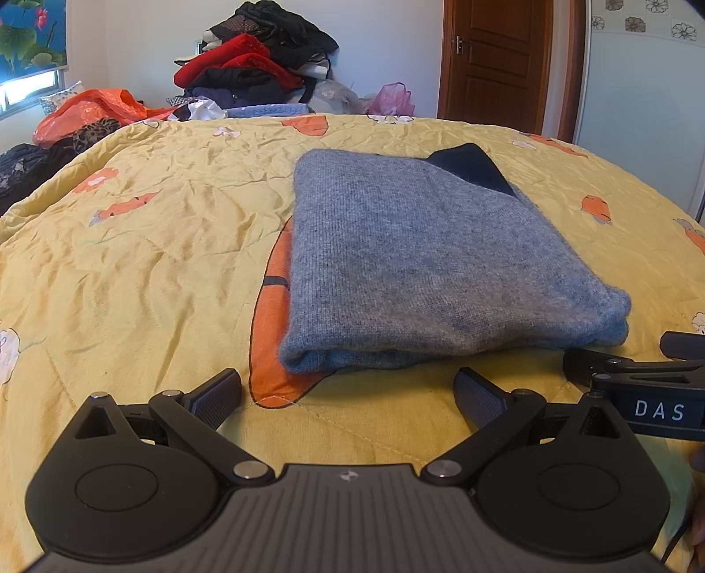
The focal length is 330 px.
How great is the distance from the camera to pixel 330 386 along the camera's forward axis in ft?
0.478

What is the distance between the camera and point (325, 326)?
13.1cm

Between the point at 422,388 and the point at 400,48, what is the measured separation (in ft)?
8.059

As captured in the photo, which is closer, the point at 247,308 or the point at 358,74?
the point at 247,308

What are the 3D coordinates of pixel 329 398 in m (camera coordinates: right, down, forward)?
(-0.008, 0.046, 0.141)

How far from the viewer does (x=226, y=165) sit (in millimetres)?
392

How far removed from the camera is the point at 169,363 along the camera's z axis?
151 millimetres

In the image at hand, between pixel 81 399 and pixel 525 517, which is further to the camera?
pixel 81 399

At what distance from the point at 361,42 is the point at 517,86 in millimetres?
1219

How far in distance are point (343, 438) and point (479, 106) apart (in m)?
2.587

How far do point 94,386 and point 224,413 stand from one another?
8.3cm

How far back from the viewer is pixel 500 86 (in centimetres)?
191.4

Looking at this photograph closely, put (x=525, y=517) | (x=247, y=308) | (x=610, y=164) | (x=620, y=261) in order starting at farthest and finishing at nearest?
1. (x=610, y=164)
2. (x=620, y=261)
3. (x=247, y=308)
4. (x=525, y=517)

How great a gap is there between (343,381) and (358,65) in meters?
2.406

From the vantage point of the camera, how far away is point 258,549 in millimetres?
39

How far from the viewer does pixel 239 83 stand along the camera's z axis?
51.92 inches

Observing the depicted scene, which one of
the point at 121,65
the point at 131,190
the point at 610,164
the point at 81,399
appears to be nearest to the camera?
the point at 81,399

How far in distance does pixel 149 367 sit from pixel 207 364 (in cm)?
3.3

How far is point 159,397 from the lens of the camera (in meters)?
0.087

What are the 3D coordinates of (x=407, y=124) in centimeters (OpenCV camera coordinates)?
(11.8, -33.8, 59.1)

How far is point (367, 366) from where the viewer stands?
14.7 centimetres

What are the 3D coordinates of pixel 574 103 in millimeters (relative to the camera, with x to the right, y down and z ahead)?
(1025, -860, 1039)

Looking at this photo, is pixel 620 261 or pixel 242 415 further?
pixel 620 261
